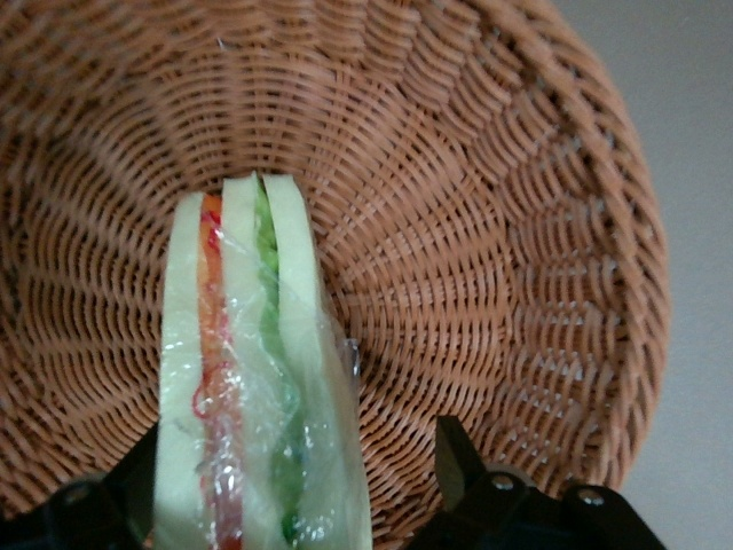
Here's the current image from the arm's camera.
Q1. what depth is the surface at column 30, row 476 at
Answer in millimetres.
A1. 194

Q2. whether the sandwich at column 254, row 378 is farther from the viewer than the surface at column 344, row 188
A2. No

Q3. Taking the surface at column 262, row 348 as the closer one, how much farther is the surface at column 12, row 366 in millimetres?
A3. 67

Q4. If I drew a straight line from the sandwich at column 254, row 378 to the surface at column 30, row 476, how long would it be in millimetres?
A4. 149

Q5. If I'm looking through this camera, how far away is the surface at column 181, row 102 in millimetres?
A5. 177

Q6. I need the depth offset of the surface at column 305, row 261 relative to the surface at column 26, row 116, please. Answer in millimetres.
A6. -23

